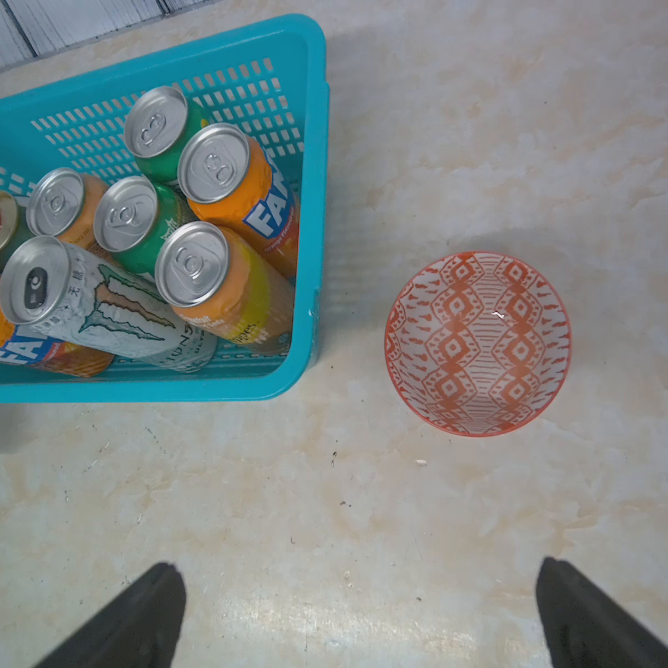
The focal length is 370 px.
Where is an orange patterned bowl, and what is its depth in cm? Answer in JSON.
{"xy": [478, 321], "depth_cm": 28.3}
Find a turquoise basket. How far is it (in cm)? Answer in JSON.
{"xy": [252, 73], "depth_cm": 29.9}
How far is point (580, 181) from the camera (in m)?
0.294
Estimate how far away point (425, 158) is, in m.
0.334
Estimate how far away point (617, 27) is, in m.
0.309
